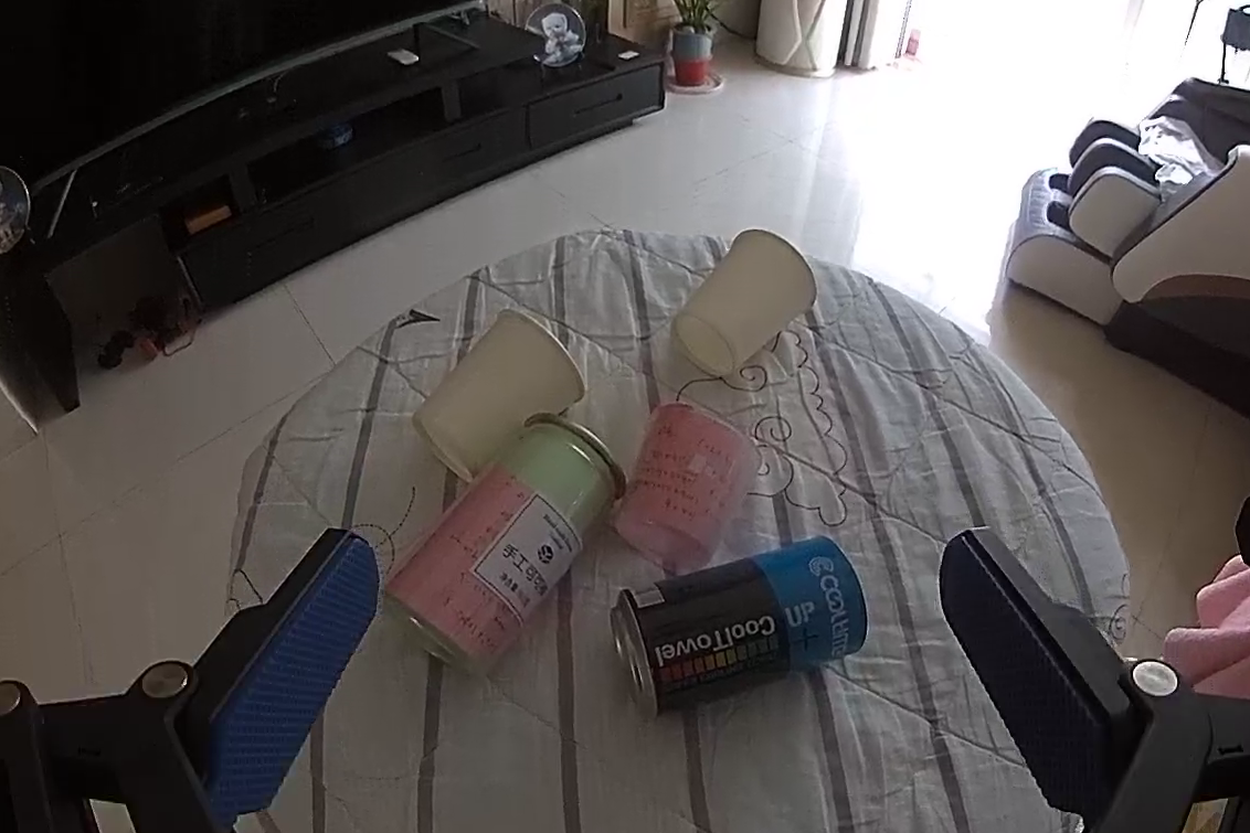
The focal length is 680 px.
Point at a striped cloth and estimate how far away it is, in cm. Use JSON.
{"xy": [891, 716], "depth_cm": 30.0}
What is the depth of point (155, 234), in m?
1.50
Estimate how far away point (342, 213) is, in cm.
160.2
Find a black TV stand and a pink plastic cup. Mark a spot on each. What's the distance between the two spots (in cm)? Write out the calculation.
Black TV stand: pixel (339, 164), depth ≈ 155.9 cm
Pink plastic cup: pixel (687, 484), depth ≈ 34.1 cm
Gap across the image ≈ 96.2 cm
Depth gap = 155.9 − 34.1 = 121.8 cm
Straight-line distance = √(gap across the image² + depth gap²) = √(96.2² + 121.8²) = 155.2 cm
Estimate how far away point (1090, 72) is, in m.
2.29
